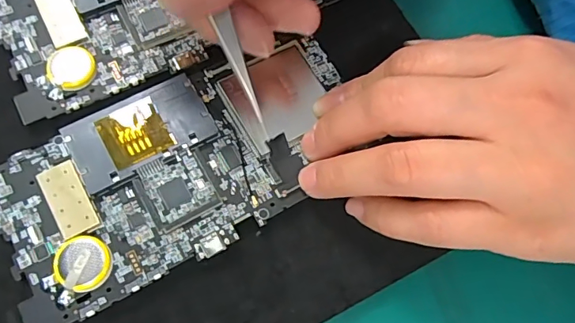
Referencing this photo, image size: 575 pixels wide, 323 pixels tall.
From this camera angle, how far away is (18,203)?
0.180m

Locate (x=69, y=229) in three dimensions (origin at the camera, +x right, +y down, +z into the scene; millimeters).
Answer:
(-83, 26, 176)

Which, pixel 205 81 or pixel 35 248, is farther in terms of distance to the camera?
pixel 205 81

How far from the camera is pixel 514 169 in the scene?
0.483ft

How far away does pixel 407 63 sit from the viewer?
0.566 ft

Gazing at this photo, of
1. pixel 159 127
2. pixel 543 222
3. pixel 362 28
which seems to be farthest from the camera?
pixel 362 28

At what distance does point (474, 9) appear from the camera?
0.788 feet

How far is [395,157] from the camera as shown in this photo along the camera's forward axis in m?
0.152

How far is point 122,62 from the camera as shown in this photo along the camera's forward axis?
0.207m

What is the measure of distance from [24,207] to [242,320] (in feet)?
0.314

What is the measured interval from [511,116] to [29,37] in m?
0.197

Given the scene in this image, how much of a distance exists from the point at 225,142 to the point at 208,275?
0.182 ft

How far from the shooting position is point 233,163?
0.196 meters

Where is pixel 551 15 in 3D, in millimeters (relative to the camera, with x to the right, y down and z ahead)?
(119, -66, 217)

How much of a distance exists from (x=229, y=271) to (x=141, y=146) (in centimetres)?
6.2

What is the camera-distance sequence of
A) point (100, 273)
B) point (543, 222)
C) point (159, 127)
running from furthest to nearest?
point (159, 127), point (100, 273), point (543, 222)

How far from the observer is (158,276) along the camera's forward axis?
17.6 cm

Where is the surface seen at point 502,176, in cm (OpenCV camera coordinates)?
(6.7, 0.5, 14.9)

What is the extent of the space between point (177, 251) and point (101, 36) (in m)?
0.104

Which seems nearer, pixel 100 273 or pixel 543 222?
pixel 543 222

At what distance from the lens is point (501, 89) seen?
5.94 inches

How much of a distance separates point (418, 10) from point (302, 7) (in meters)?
0.092
